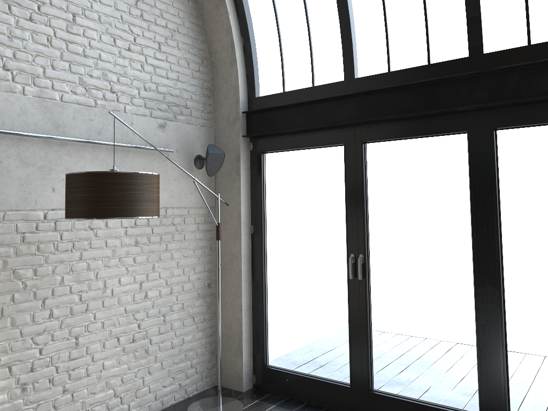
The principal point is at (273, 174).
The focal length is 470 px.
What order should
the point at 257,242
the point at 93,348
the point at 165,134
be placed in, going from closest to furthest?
the point at 93,348, the point at 165,134, the point at 257,242

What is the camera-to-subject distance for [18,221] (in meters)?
3.19

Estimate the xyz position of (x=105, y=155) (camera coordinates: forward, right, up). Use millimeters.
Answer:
(3739, -1329, 148)

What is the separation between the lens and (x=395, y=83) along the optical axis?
3770 millimetres

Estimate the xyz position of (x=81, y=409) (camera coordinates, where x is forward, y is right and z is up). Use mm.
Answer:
(3469, -1413, -1717)

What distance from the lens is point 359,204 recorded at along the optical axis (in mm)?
3923

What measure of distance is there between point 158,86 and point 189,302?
1980 mm

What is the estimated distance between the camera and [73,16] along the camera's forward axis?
3601mm

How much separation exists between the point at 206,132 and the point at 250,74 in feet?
2.35

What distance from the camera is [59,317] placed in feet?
11.0

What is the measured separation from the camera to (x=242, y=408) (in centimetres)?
401

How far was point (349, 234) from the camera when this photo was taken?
13.0 feet

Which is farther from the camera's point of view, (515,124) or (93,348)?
(93,348)

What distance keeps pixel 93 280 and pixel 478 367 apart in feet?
9.43

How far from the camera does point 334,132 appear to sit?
409 centimetres

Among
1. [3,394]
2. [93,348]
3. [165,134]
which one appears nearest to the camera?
[3,394]

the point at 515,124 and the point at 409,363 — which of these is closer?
the point at 515,124

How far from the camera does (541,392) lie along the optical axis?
4284 mm

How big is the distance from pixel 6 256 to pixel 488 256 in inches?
129

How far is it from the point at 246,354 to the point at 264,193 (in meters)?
1.52

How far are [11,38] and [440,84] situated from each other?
305cm

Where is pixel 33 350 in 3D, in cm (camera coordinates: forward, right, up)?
(322, -163, -119)
